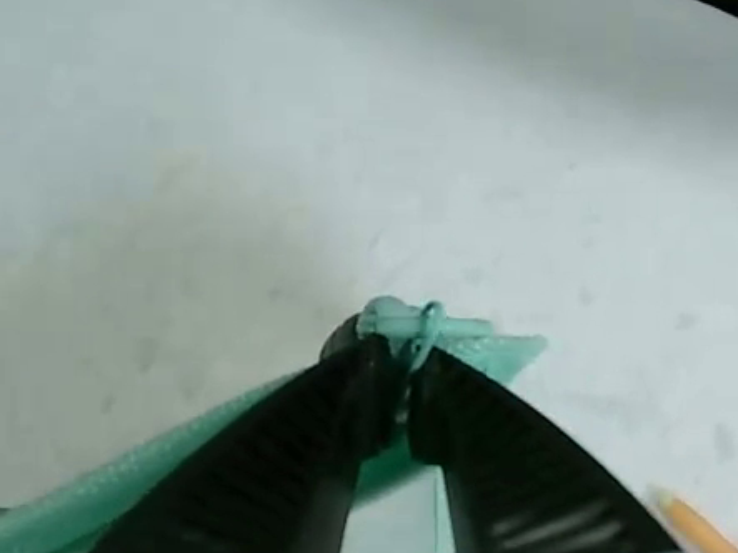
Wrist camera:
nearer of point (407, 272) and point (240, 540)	point (240, 540)
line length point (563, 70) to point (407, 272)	14 cm
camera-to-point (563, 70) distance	39 cm
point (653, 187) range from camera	37 cm
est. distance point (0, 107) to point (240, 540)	35 cm
